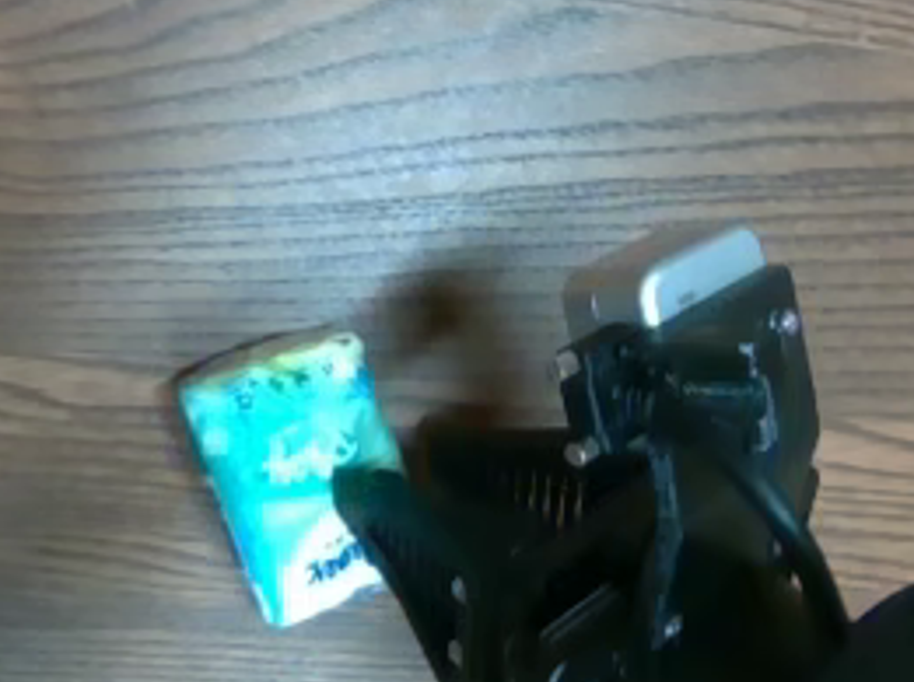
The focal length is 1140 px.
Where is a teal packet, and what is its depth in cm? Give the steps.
Position in the image: (278, 403)
Edges: (261, 345), (347, 596)
Span in pixels = √((347 - 261)² + (596 - 345)²) = 265 px
Real span ≈ 7.5 cm
Distance = focal length × real span / span in pixels = 1140 × 7.5 / 265 = 32.3 cm
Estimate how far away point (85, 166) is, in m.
0.32
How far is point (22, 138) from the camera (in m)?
0.32
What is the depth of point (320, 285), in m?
0.34
